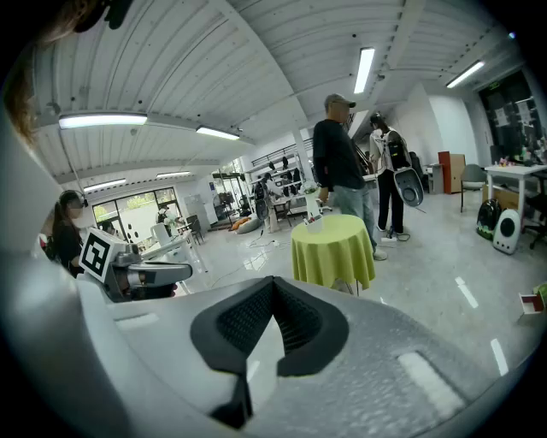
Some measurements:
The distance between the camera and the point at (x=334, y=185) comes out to 3.4 ft.
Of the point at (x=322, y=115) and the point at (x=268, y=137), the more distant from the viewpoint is the point at (x=268, y=137).
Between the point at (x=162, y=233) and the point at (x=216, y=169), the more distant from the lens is the point at (x=216, y=169).
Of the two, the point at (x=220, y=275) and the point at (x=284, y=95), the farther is the point at (x=284, y=95).
